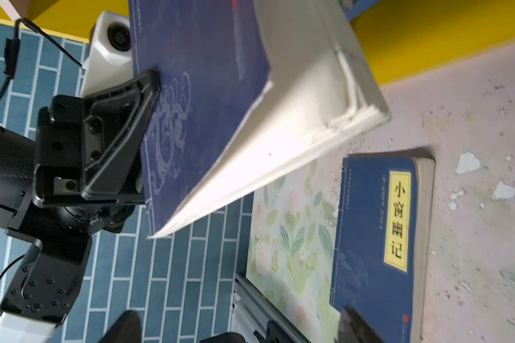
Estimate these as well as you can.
Left/right direction to push the yellow label at (400, 178) to the cover at (194, 25): left.
The answer for where the yellow label at (400, 178) is vertically in the image relative to the cover at (194, 25) is down.
Compared with the cover at (194, 25), the yellow label at (400, 178) is, in distance from the camera, farther.
